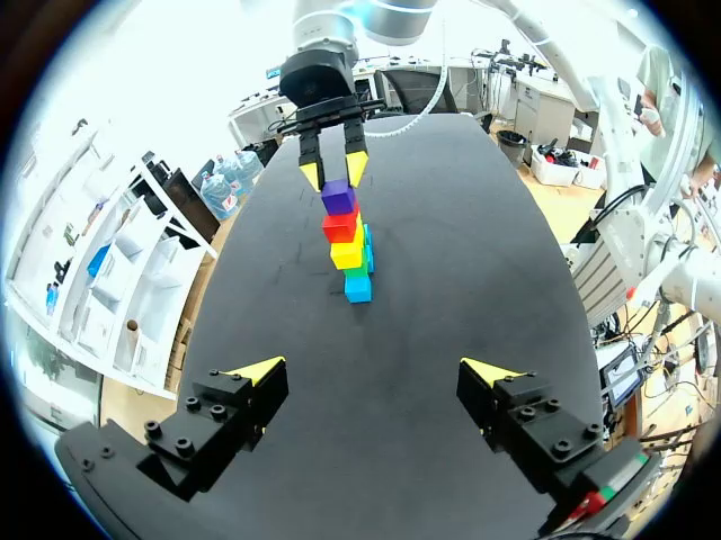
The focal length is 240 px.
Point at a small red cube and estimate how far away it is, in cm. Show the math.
Location: (339, 227)
Endpoints: (325, 235), (356, 220)
Apparent size = sqrt((356 - 325)**2 + (235 - 220)**2) = 34 px
Real size ~ 3.8 cm
Depth = focal length * real size / apparent size = 240 * 3.8 / 34 = 26.8 cm
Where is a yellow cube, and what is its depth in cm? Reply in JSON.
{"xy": [346, 253], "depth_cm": 27.0}
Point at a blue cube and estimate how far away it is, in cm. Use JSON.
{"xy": [358, 291], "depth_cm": 31.2}
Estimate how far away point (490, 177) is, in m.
0.441
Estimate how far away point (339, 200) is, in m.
0.246
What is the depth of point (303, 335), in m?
0.320
